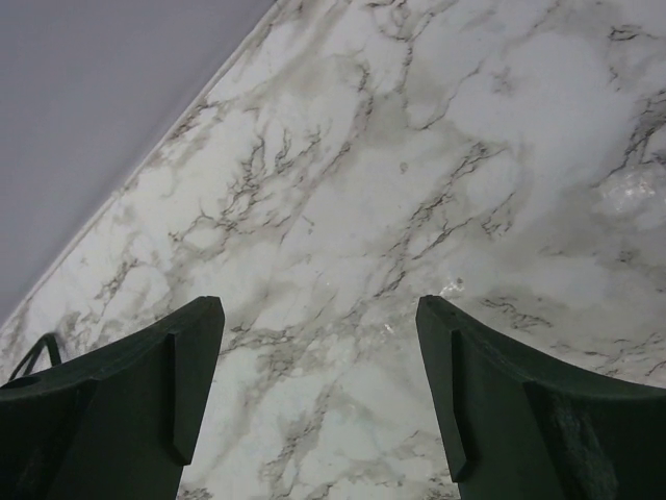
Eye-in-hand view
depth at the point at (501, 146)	10 in
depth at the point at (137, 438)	3 in
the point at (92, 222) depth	19 in
